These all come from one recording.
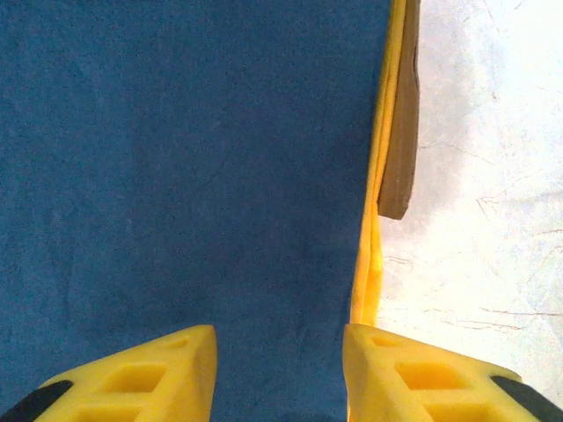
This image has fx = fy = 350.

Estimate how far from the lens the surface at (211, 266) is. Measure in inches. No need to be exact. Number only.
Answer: 4
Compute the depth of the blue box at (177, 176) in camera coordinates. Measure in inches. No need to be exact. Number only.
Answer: 4
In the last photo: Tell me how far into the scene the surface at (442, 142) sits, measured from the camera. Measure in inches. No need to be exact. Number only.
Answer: 5
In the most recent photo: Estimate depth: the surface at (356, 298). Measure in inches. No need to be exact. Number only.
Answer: 4
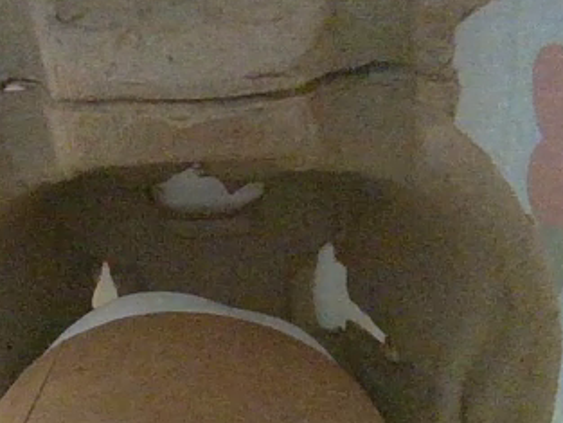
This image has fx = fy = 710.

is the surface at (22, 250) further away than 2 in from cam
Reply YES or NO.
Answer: YES
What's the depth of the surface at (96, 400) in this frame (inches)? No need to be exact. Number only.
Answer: 3
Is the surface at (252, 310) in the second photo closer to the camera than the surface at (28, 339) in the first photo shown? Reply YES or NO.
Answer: NO
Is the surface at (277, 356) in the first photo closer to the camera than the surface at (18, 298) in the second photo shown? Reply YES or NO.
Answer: YES
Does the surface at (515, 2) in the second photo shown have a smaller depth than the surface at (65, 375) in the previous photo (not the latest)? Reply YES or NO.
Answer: NO
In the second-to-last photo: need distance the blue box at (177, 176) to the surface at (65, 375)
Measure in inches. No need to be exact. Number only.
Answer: 2
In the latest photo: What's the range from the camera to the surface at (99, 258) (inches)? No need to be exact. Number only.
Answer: 5
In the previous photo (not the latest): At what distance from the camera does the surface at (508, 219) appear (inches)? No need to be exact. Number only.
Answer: 6
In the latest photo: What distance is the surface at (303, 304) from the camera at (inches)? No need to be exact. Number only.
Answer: 5
